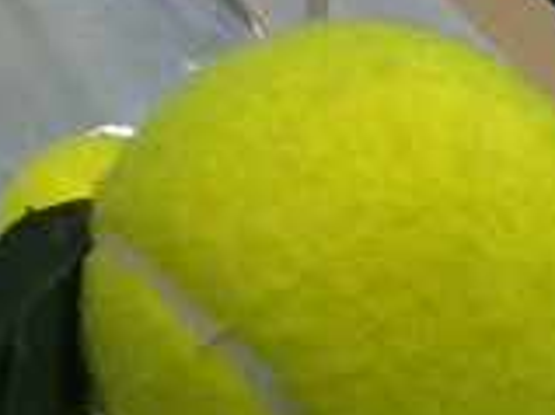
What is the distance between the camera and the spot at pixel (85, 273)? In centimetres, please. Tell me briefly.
8.4 cm.
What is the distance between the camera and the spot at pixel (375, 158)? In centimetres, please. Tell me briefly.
7.0 cm.
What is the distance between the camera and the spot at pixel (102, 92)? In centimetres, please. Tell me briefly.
33.6 cm.
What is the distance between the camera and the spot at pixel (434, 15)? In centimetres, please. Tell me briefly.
41.9 cm.
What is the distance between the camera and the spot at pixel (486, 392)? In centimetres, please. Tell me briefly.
6.8 cm.
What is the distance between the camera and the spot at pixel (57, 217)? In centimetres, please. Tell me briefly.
9.2 cm.
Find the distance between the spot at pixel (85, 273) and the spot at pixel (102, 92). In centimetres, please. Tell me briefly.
About 26.5 cm, straight-line.
